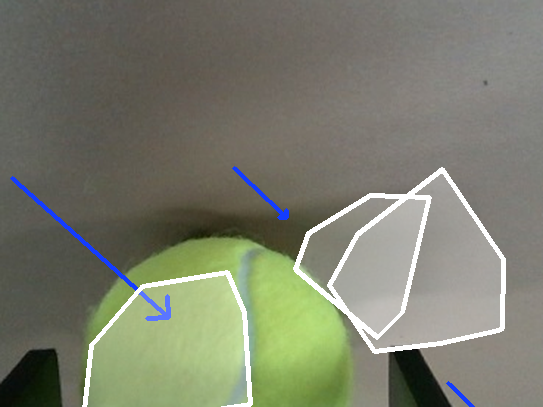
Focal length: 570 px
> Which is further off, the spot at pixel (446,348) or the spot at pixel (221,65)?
the spot at pixel (446,348)
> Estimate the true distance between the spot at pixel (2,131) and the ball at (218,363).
0.079 meters
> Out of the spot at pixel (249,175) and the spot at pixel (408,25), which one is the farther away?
the spot at pixel (249,175)
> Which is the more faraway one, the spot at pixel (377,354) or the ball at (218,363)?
the spot at pixel (377,354)
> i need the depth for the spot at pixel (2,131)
0.142 meters
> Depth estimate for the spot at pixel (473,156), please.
0.153 meters
